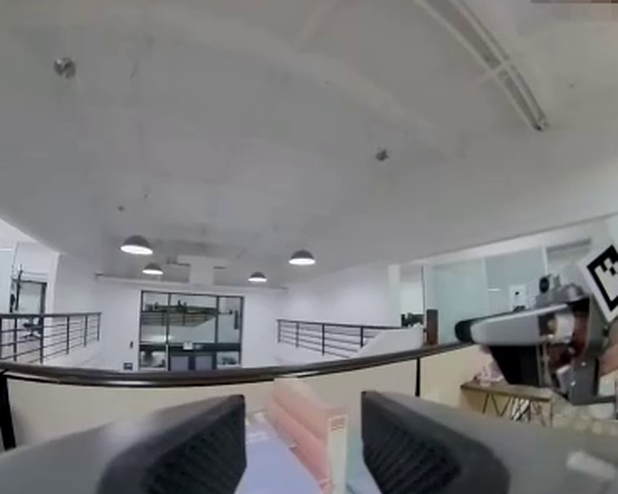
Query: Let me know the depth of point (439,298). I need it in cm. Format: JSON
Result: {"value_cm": 521.5}
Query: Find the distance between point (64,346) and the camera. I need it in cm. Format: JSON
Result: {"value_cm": 349.7}
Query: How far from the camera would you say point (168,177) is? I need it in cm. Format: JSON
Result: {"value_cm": 381.4}
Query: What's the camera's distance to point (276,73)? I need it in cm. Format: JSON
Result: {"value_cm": 238.8}
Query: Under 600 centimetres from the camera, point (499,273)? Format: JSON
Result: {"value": true}
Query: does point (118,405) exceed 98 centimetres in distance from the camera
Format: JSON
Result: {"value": false}
